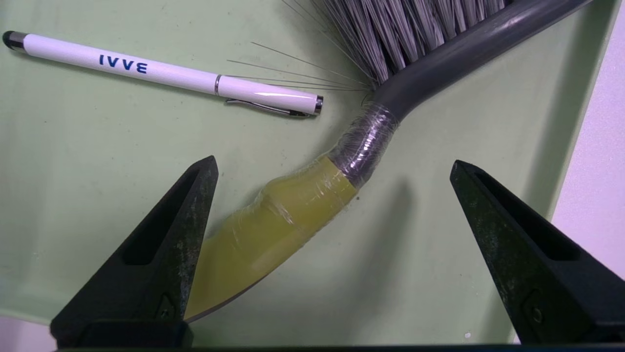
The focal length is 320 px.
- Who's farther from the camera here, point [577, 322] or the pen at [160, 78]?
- I think the pen at [160, 78].
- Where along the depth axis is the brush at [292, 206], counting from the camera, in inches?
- 5 in.
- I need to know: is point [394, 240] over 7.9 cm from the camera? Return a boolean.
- True
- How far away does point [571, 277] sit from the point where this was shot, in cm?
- Point [571, 277] sits about 7 cm away.
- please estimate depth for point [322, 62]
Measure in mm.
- Depth: 146 mm.
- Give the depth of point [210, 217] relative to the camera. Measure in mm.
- Depth: 147 mm.
